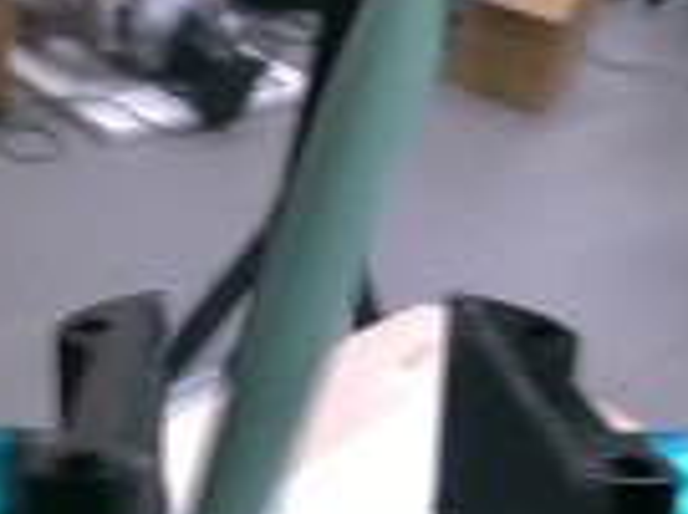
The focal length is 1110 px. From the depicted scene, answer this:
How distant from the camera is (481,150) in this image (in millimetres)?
2805

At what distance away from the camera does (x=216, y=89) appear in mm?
2476

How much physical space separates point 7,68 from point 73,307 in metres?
0.728

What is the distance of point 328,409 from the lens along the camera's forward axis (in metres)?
0.686

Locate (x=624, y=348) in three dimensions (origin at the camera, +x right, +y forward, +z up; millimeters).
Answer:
(510, 2127, -174)

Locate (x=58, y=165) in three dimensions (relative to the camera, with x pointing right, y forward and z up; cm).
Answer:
(-57.7, 219.1, 18.5)

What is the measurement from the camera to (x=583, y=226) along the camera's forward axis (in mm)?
2556

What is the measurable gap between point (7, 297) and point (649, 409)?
110.6 cm

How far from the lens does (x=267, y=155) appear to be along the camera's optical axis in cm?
244.2

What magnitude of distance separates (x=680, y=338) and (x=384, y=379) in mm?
1613

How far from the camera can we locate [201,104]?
8.168ft

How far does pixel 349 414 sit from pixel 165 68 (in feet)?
6.449

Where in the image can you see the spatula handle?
(318,272)

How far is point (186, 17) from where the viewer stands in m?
2.514

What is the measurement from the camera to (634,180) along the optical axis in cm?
285.3
